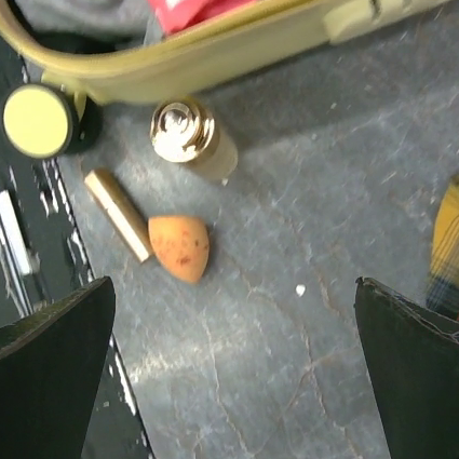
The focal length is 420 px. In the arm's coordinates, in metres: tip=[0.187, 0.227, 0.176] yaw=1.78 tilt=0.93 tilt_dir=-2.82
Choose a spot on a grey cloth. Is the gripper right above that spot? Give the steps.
Grey cloth: at (105, 8)
Going straight down, the gripper lands at: (268, 265)
Gap right in the image ~ -0.087 m
Gap up in the image ~ 0.152 m
Image right, in the arm's axes = (cos(yaw), sin(yaw)) = (cos(1.78), sin(1.78)) = (-0.208, 0.978)
Image up, in the arm's axes = (-sin(yaw), cos(yaw)) = (-0.978, -0.208)
Move = gap right * image right + gap up * image up = -0.087 * (-0.208, 0.978) + 0.152 * (-0.978, -0.208) = (-0.131, -0.117) m
Target = tip + move = (0.187, 0.227) + (-0.131, -0.117) = (0.056, 0.110) m
Distance to move = sqrt((-0.131)**2 + (-0.117)**2) = 0.176 m
Lined up (within 0.02 m)? 0.176 >= 0.02, so no
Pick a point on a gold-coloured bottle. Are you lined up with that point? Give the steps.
Gold-coloured bottle: at (187, 136)
Going straight down, the gripper lands at: (268, 265)
Gap right in the image ~ -0.036 m
Gap up in the image ~ 0.072 m
Image right, in the arm's axes = (cos(yaw), sin(yaw)) = (cos(1.78), sin(1.78)) = (-0.208, 0.978)
Image up, in the arm's axes = (-sin(yaw), cos(yaw)) = (-0.978, -0.208)
Move = gap right * image right + gap up * image up = -0.036 * (-0.208, 0.978) + 0.072 * (-0.978, -0.208) = (-0.063, -0.050) m
Target = tip + move = (0.187, 0.227) + (-0.063, -0.050) = (0.124, 0.177) m
Distance to move = sqrt((-0.063)**2 + (-0.050)**2) = 0.080 m
Lined up (within 0.02 m)? 0.080 >= 0.02, so no
